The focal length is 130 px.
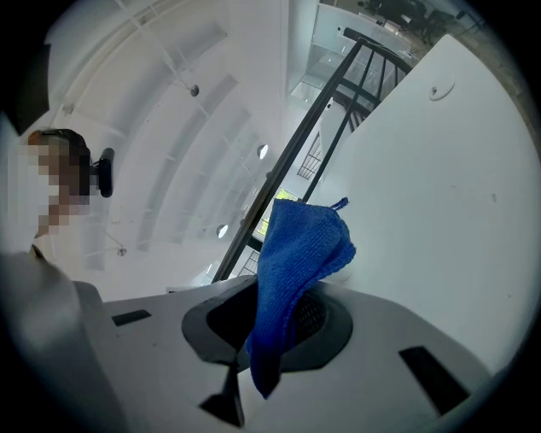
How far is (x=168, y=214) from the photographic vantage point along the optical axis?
127.50 inches

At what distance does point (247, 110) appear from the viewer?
371.4cm

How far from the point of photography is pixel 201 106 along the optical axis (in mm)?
2403

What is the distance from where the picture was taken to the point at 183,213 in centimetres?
377.9

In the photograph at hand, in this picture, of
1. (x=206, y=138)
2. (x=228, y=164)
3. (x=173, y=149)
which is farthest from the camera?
(x=228, y=164)

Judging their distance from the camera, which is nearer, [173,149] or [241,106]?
[173,149]

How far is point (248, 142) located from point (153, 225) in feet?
14.768

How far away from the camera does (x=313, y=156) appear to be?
486.5 centimetres

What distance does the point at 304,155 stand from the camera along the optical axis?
197.17 inches

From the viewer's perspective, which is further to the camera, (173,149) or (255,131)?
(255,131)

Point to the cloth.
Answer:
(298,258)

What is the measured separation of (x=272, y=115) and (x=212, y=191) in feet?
11.139

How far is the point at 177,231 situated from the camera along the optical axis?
383.7cm

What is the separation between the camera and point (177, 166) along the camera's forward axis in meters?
2.824

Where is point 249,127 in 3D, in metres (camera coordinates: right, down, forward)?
(-0.810, -3.422, 4.363)

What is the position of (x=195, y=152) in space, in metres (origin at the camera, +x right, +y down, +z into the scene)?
(-2.092, -1.787, 3.102)

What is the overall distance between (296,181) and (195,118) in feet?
17.447

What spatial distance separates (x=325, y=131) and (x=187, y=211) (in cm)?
445.7
